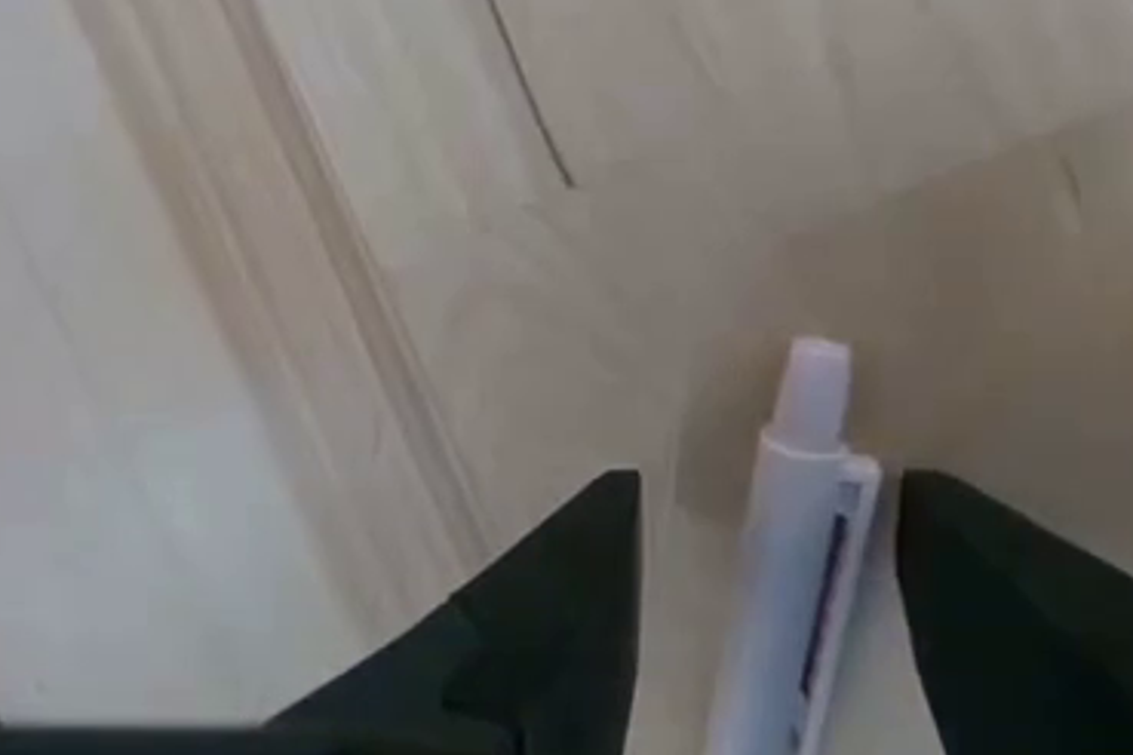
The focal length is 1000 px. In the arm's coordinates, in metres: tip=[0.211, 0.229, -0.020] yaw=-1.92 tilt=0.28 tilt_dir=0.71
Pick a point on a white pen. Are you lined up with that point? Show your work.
White pen: pixel (796, 575)
Where the gripper would land: (779, 511)
Error right in the image ~ 0.003 m
Error up in the image ~ -0.002 m
Image right, in the arm's axes = (cos(yaw), sin(yaw)) = (cos(-1.92), sin(-1.92)) = (-0.342, -0.940)
Image up, in the arm's axes = (-sin(yaw), cos(yaw)) = (0.940, -0.342)
Move = error right * image right + error up * image up = 0.003 * (-0.342, -0.940) + (-0.002) * (0.940, -0.342) = (-0.003, -0.002) m
Goal = tip + move = (0.211, 0.229) + (-0.003, -0.002) = (0.208, 0.227) m
Distance to move = sqrt((-0.003)**2 + (-0.002)**2) = 0.004 m
Lined up (within 0.02 m)? 0.004 < 0.02, so yes
